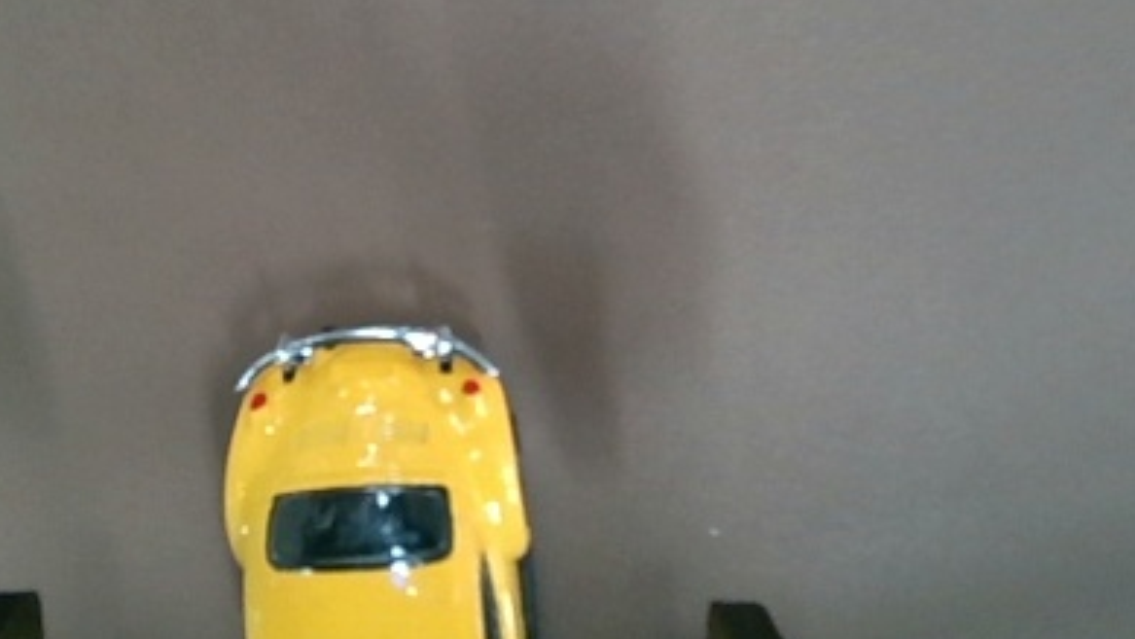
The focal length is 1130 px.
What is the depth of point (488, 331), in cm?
18.3
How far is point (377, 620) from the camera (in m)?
0.153
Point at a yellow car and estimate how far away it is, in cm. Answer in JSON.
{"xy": [377, 529], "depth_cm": 15.4}
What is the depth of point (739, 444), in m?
0.183
